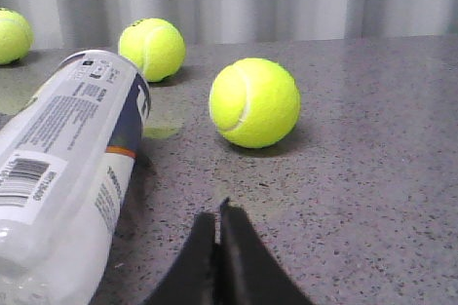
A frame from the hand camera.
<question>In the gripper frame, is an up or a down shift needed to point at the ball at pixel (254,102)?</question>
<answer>It's down in the gripper's frame.</answer>
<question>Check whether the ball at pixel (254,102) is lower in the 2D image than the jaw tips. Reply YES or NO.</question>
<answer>NO.</answer>
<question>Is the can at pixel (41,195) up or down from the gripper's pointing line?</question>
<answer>Move the gripper down.</answer>
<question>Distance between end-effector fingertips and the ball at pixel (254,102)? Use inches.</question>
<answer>Estimated at 8.6 inches.</answer>
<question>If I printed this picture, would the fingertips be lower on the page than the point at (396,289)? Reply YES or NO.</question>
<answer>NO.</answer>
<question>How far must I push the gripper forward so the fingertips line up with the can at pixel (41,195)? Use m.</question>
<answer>0.065 metres ahead.</answer>
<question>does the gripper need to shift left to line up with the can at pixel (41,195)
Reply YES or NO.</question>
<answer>YES</answer>
